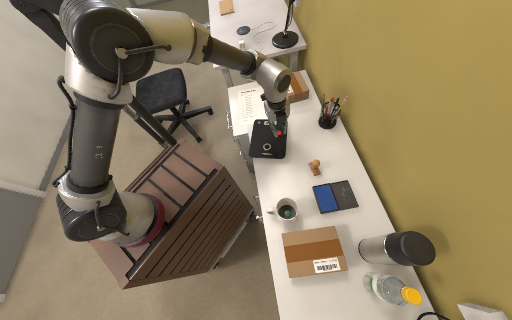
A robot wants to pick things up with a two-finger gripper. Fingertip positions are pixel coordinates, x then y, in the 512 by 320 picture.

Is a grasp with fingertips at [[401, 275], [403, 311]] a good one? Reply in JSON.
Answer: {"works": true}

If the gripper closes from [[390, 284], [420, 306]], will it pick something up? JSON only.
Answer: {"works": true}

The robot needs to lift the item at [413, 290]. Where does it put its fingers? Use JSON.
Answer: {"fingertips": [[405, 281], [406, 307]]}

